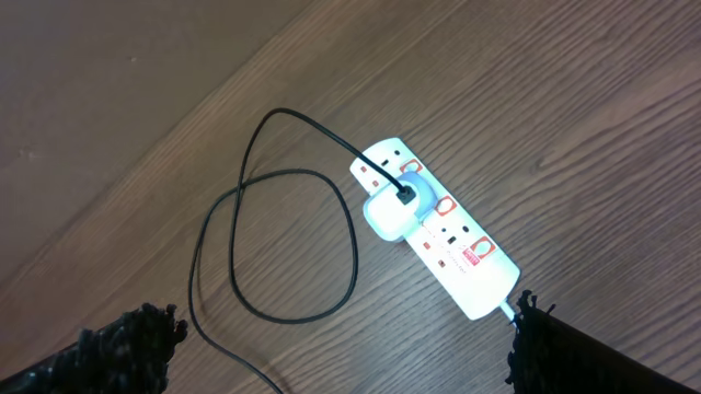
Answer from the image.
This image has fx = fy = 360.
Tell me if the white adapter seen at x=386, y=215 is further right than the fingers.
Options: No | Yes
Yes
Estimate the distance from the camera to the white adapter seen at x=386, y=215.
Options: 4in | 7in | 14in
14in
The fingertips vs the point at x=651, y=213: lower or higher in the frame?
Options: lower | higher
lower
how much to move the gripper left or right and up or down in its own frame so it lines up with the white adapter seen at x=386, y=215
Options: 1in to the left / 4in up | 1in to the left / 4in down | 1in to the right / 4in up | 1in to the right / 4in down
1in to the right / 4in down
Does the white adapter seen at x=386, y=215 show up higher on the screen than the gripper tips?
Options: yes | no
yes
